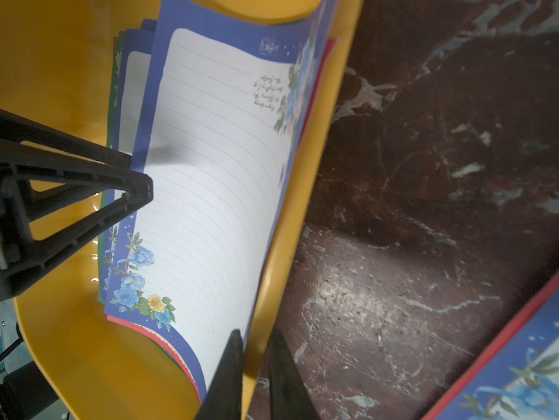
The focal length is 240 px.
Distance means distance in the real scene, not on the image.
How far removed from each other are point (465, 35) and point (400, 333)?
0.454ft

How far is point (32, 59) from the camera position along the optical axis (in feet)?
0.481

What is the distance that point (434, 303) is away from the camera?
0.132 m

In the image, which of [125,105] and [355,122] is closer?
[355,122]

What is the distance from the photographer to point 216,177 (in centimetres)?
15.3

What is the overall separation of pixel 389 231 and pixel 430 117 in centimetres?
5.5

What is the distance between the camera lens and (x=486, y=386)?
0.127 metres

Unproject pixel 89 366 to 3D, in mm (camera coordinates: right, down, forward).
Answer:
(-177, 136, 203)

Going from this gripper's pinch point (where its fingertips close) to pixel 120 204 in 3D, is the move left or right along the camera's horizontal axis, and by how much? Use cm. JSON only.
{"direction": "left", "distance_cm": 8.1}

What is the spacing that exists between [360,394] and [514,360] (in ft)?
0.264

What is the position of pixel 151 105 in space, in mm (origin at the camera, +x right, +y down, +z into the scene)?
(-94, -71, 162)

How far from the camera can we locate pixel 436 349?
0.444 feet

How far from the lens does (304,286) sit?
15.9 centimetres

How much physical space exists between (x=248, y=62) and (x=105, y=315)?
26.6cm

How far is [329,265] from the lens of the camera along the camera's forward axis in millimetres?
150

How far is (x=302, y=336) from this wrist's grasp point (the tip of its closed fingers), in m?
0.082

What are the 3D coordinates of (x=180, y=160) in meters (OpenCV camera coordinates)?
(-0.071, -0.033, 0.160)

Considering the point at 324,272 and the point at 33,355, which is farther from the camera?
the point at 33,355

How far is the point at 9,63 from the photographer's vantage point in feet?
0.449

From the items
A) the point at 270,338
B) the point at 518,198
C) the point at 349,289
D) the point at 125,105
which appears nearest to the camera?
the point at 270,338

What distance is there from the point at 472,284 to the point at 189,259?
0.552ft

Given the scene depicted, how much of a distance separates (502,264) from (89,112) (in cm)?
28.6

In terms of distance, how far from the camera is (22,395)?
0.264m

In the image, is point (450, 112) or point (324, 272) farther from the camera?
point (324, 272)

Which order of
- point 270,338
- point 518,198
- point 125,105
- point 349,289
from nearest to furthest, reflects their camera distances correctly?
point 270,338 < point 518,198 < point 349,289 < point 125,105

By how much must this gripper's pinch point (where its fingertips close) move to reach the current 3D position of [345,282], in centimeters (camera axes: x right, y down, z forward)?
(4.9, -0.9, 5.3)

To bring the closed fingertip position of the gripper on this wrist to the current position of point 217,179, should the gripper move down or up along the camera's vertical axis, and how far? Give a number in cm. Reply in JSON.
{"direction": "up", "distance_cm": 6.9}
